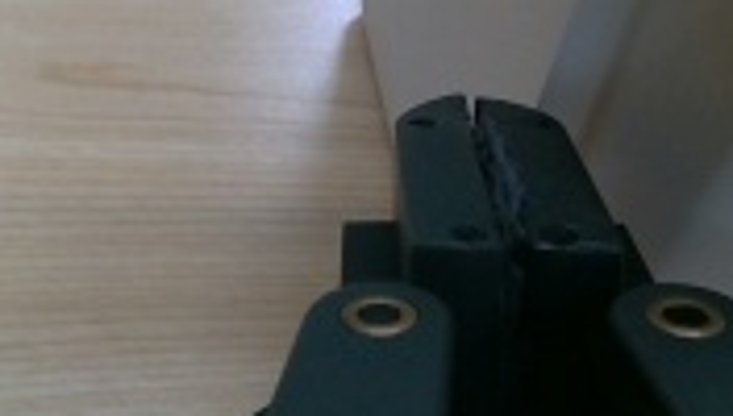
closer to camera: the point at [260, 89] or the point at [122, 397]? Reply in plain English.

Pretty sure it's the point at [122, 397].

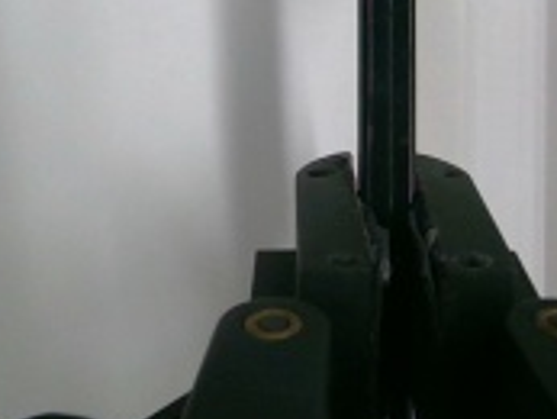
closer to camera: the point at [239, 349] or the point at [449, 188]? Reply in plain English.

Pretty sure it's the point at [239, 349].

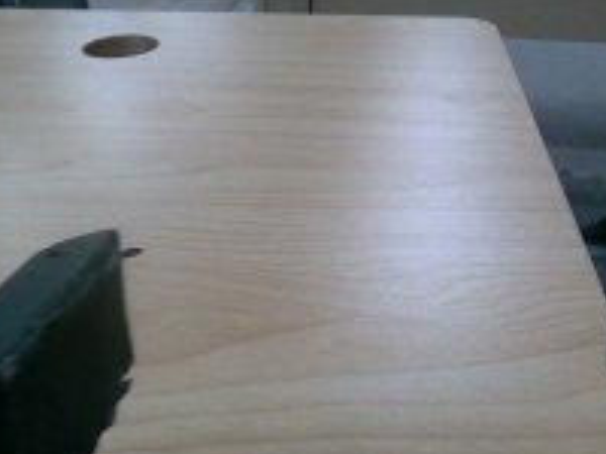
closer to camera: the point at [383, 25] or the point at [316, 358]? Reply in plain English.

Pretty sure it's the point at [316, 358].

